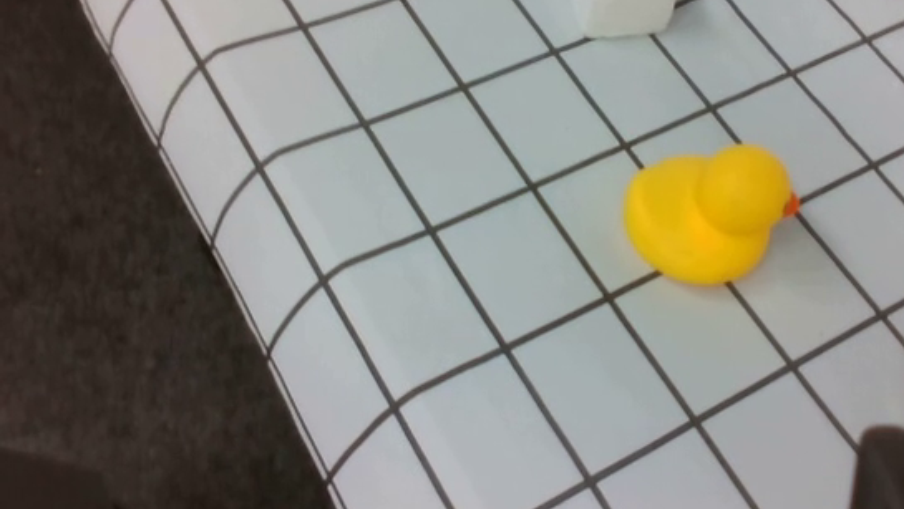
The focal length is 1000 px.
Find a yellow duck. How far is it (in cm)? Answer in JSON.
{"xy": [702, 214], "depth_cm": 32.6}
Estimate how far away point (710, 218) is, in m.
0.323
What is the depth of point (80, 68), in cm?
121.9
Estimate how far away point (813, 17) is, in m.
0.423
